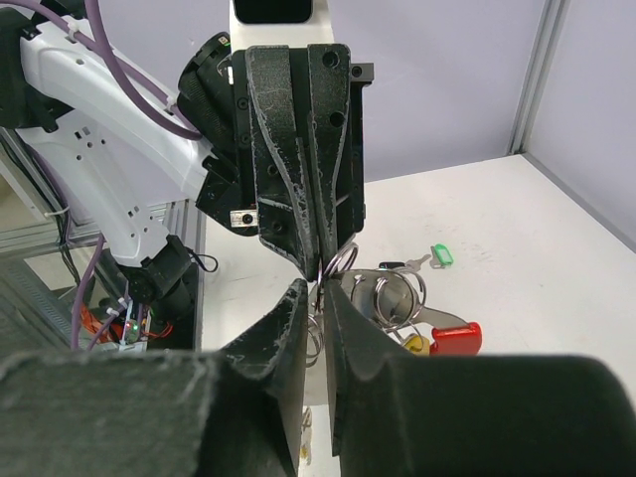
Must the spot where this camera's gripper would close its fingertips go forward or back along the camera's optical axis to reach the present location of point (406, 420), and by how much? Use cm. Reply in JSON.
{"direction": "back", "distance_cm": 11.5}

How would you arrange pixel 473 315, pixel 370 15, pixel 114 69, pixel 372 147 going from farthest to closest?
pixel 372 147, pixel 370 15, pixel 473 315, pixel 114 69

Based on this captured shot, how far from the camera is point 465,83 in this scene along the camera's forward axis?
78.4cm

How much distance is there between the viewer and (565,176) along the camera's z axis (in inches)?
30.80

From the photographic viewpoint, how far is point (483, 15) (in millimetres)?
700

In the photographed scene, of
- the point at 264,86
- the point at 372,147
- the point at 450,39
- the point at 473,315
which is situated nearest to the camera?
the point at 264,86

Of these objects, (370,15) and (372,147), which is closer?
(370,15)

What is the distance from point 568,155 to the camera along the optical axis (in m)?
0.762

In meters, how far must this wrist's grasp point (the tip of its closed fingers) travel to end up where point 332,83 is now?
0.102

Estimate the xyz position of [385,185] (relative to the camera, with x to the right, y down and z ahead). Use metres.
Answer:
(0.138, -0.118, 0.816)

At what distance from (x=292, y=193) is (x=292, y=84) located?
0.059 metres

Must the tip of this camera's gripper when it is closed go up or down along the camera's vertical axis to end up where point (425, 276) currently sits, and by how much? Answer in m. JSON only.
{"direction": "down", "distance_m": 0.040}

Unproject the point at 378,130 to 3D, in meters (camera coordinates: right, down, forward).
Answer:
(0.124, -0.234, 0.817)

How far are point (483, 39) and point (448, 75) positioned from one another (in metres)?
0.085

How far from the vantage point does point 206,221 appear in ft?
2.567

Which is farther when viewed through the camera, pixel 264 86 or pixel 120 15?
pixel 120 15

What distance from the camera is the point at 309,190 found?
0.168m

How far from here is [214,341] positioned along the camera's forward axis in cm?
57.0

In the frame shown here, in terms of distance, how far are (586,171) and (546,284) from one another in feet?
0.942

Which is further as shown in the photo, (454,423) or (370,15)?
(370,15)

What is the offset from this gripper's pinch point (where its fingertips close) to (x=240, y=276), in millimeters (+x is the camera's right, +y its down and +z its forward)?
(-133, 43, 512)

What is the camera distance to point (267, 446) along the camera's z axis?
2.40 inches

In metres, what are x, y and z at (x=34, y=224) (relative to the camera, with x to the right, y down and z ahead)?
(-0.599, -0.036, 0.804)

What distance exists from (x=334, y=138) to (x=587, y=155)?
735 mm

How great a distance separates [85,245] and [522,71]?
3.193 ft

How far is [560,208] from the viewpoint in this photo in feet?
2.345

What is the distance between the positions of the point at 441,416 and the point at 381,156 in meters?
0.865
